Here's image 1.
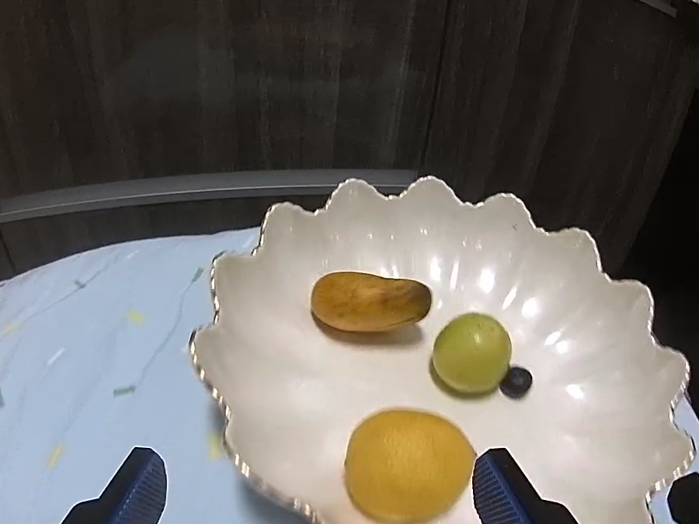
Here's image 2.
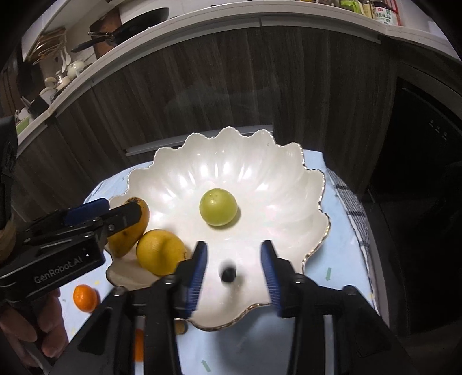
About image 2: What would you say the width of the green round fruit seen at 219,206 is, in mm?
I'd say 48 millimetres.
